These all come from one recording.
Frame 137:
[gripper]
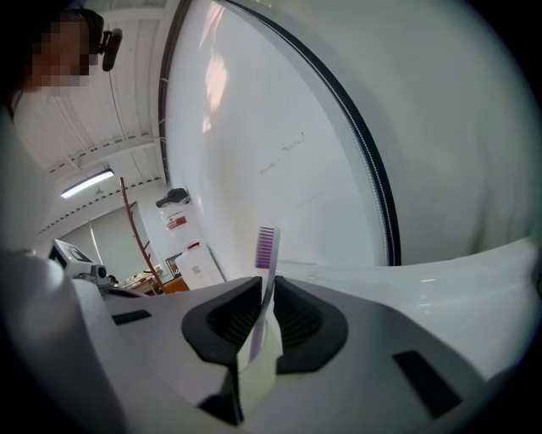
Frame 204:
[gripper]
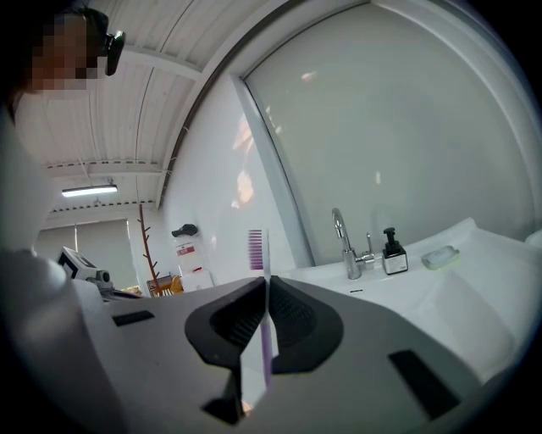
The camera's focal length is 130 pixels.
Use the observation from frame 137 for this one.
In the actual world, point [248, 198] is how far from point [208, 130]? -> 11.1 inches
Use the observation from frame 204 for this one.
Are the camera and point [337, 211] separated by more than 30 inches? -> no
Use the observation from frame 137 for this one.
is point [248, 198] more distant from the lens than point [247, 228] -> no
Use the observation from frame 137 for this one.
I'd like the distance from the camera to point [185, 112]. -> 19.6 inches
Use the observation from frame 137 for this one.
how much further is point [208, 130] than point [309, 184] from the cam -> 6.9 inches
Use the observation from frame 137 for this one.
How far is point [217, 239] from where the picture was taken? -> 25.9 inches
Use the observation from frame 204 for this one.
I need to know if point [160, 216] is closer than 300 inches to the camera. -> yes
